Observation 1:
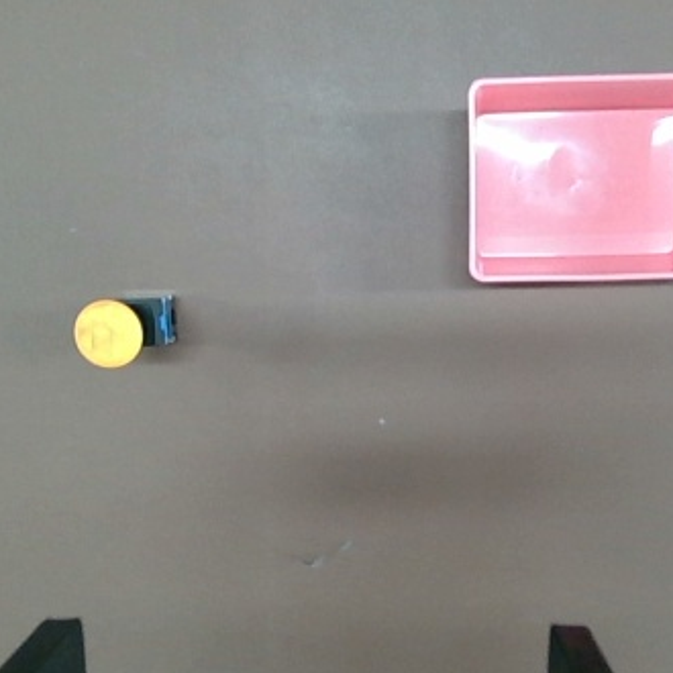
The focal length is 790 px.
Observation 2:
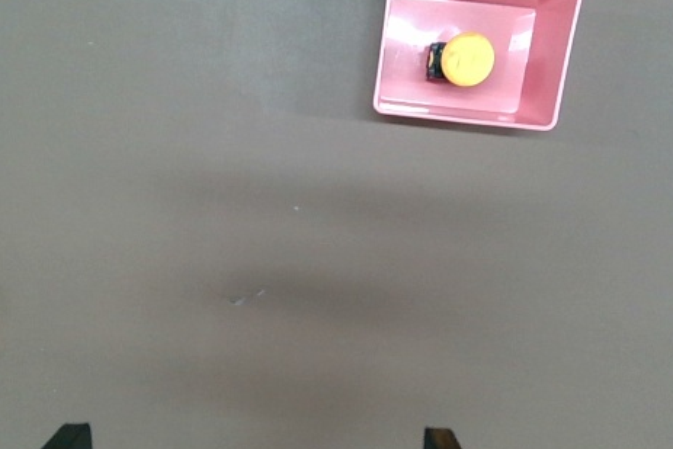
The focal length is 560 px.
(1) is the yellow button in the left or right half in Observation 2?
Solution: Right
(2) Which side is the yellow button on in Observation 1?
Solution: Left
